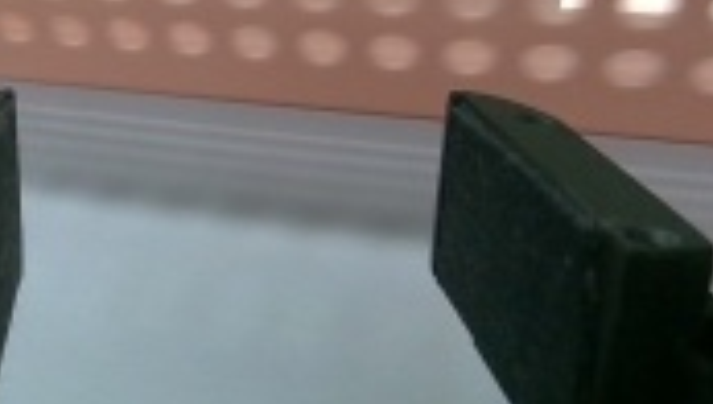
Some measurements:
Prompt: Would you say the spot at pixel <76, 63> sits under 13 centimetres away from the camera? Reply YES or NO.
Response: NO

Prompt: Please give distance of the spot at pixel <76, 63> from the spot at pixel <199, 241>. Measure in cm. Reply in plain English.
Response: Estimated: 5.8 centimetres.

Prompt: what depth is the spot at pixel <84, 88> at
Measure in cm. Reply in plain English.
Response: Around 22.0 centimetres.

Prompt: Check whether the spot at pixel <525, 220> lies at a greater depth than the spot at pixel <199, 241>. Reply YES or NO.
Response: NO

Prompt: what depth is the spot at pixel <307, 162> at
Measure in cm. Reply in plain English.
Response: Roughly 20.4 centimetres.

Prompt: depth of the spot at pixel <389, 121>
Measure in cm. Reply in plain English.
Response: 21.0 centimetres.

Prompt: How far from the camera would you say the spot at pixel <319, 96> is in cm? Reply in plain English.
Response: Close to 20.7 centimetres.

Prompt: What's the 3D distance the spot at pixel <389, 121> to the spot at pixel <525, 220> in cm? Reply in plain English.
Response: Approximately 12.2 centimetres.

